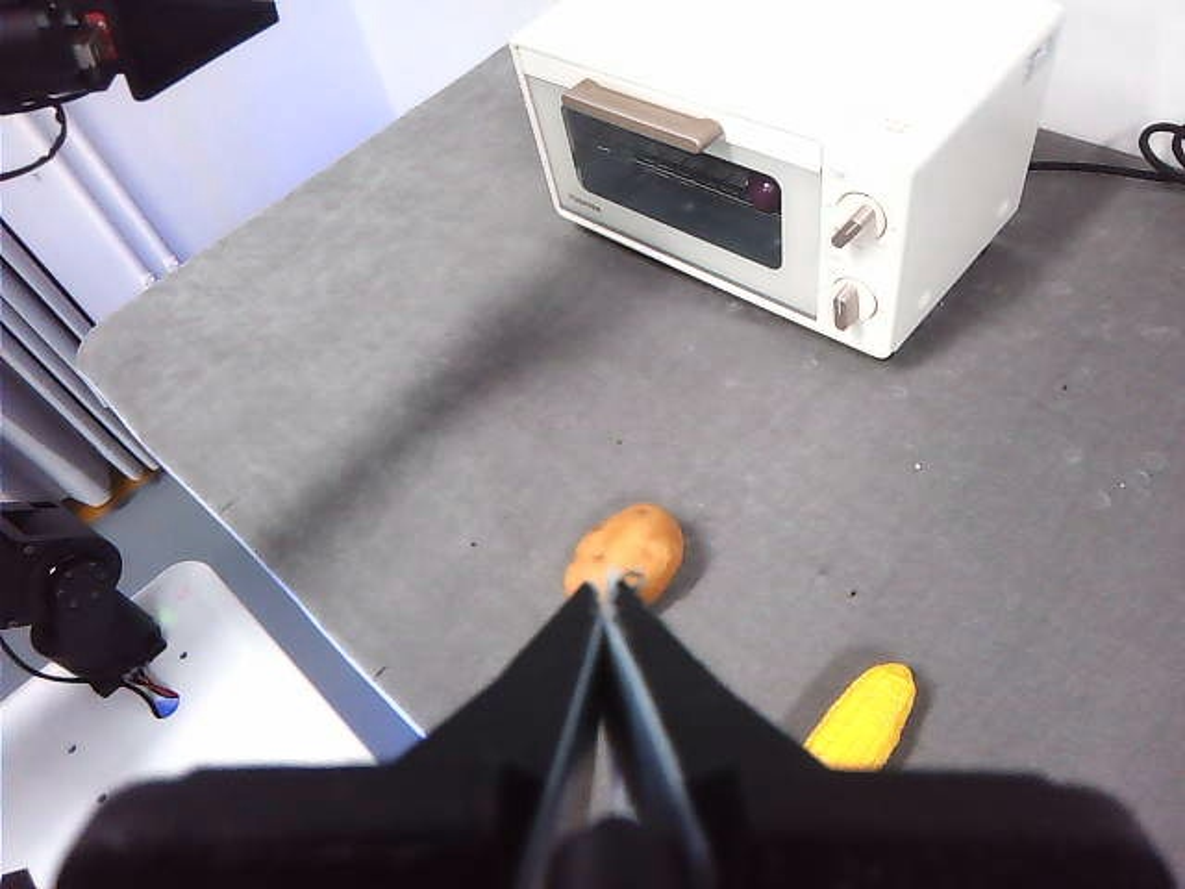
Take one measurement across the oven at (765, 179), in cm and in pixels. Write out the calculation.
Actual size ≈ 41.0 cm
Edge pixels: (545, 179), (1024, 179)
Apparent size = 1024 - 545 = 479 px
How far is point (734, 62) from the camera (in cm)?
59.7
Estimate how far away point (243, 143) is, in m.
1.526
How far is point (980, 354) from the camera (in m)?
0.660
